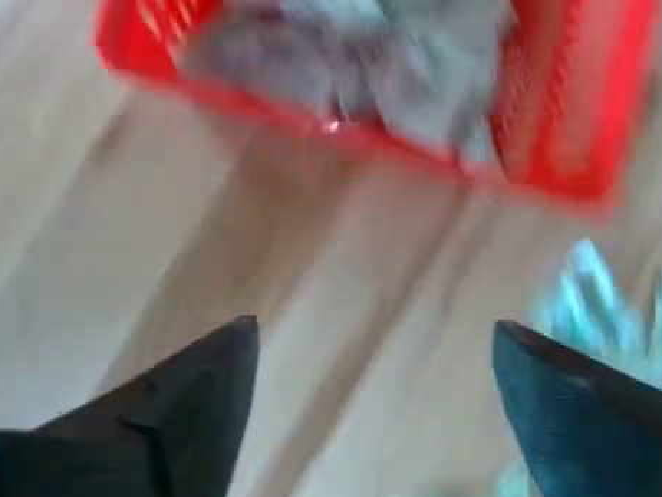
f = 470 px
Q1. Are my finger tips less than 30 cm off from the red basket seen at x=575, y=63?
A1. yes

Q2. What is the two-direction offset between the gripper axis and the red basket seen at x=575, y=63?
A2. right: 7.2 cm / up: 6.6 cm

